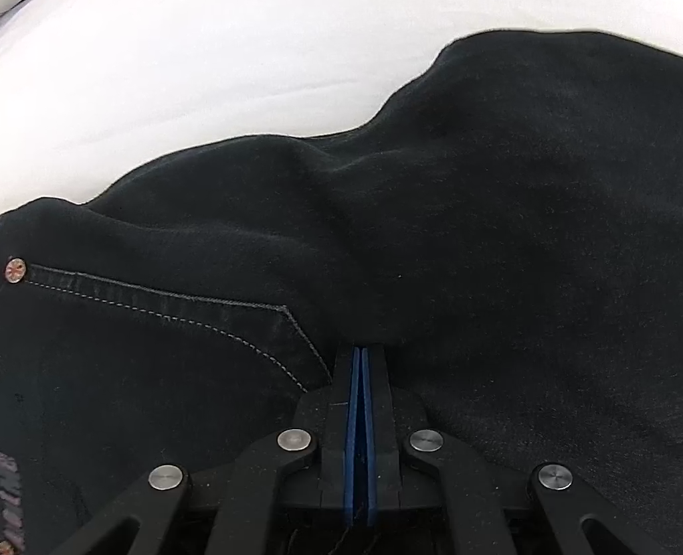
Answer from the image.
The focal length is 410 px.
- In this picture, how far from the camera is the surface at [348, 379]? Round it. Write numbers in words.
- eleven centimetres
- In this picture, how far from the camera is the surface at [542, 164]? Round it. Write numbers in words.
- thirteen centimetres
- In this picture, how far from the camera is the surface at [562, 128]? Round it. Write numbers in words.
- fourteen centimetres
- In this picture, how far from the camera is the surface at [544, 239]? Round it. Write numbers in words.
- thirteen centimetres
